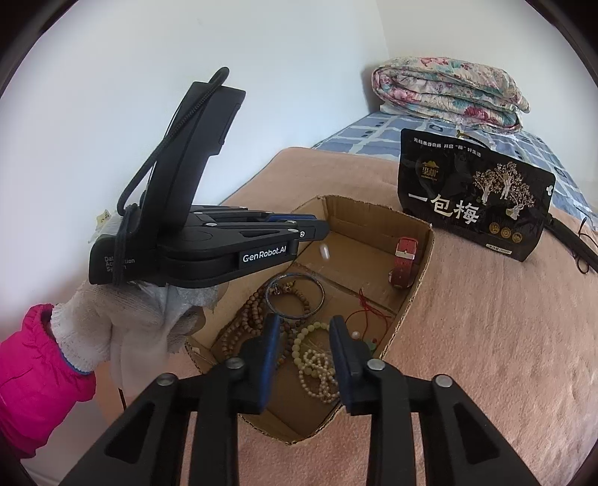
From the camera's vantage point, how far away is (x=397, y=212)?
254mm

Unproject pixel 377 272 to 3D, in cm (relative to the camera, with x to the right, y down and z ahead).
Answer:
(9.5, 1.6, 27.4)

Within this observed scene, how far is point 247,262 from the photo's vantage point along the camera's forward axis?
0.381 ft

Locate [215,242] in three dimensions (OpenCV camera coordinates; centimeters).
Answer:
(-4.0, -0.8, 10.4)

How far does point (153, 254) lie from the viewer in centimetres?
9.4

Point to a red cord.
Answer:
[368, 306]

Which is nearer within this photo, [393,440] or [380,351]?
[393,440]

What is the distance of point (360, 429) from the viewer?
0.16 metres

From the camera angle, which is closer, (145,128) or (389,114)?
(145,128)

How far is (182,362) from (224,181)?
1.316 feet

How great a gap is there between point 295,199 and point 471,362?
0.39 metres

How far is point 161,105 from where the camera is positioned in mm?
302

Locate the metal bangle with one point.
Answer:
(295, 295)

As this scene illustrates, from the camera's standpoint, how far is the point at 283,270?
1.014 feet

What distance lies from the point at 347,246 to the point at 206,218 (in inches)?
8.40

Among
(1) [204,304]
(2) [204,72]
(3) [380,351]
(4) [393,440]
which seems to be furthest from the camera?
(2) [204,72]

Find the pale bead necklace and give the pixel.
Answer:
[318, 366]

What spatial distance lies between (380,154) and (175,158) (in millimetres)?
572

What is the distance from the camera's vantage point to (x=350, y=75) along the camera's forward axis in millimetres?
720

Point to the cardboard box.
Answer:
(418,239)

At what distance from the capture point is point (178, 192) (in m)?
0.09

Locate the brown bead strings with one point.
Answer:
(250, 318)
